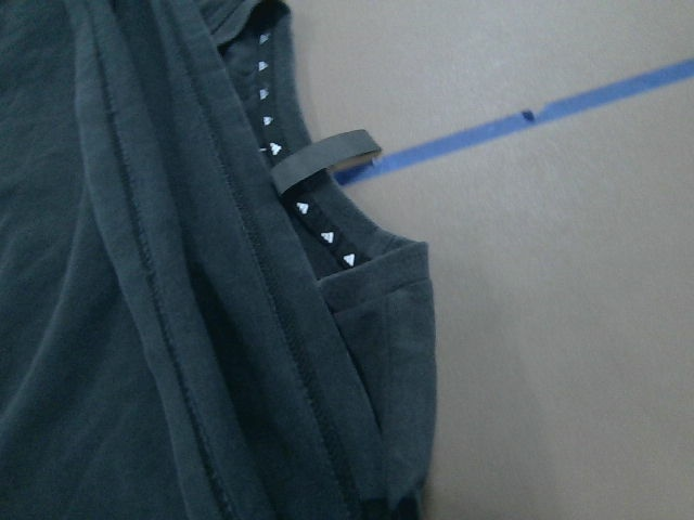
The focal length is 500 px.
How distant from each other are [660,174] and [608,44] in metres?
0.075

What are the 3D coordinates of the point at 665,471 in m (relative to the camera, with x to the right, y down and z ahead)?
(0.105, 0.071, 0.165)

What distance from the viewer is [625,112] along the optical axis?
223 mm

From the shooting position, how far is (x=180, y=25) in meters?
0.271

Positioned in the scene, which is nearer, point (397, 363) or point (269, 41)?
point (397, 363)

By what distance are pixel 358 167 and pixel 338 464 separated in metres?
0.132

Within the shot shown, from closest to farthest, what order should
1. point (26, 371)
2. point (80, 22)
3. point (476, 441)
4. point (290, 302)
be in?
point (476, 441) < point (290, 302) < point (26, 371) < point (80, 22)

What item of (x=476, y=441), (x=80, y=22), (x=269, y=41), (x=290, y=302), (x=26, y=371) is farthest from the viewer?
(x=80, y=22)

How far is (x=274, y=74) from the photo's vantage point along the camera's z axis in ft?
0.852

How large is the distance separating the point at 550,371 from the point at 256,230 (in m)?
0.131

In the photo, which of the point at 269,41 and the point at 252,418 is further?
the point at 269,41

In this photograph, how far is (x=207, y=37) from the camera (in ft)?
0.871

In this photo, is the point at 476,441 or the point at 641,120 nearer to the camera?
the point at 476,441

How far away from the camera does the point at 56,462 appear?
212 mm

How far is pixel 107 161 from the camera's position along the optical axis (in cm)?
23.9

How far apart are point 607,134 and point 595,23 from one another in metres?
0.067

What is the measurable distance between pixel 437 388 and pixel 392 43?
0.182m

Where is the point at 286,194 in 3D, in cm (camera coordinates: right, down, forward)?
(-2.8, -2.9, 22.9)

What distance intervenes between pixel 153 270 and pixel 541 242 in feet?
0.537

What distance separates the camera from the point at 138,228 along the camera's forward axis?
22.4 cm

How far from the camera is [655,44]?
0.767ft

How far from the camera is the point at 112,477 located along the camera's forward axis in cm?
20.5

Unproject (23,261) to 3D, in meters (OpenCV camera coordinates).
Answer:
(-0.164, 0.002, 0.253)
